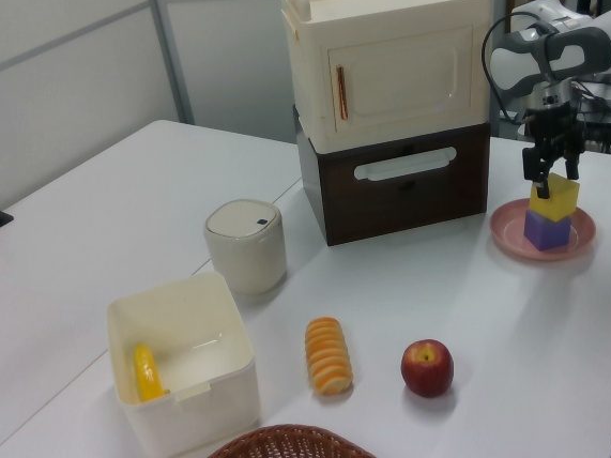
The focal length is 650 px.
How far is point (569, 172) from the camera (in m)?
1.244
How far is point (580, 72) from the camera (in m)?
0.882
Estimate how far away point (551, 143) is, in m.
1.172
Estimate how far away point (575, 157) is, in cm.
121.9
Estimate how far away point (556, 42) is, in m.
0.901
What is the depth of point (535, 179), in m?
1.160
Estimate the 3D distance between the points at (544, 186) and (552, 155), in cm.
5.8
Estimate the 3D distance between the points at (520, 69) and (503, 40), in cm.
6.4
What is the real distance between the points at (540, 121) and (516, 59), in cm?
20.1
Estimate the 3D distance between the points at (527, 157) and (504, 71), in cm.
21.1
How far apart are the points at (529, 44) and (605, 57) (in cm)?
13.9
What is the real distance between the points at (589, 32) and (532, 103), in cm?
29.3
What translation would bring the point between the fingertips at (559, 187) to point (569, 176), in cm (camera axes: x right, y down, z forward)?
2.9, -2.3, 2.5
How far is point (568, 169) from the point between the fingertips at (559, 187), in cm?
4.8
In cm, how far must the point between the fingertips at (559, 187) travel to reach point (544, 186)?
5.7
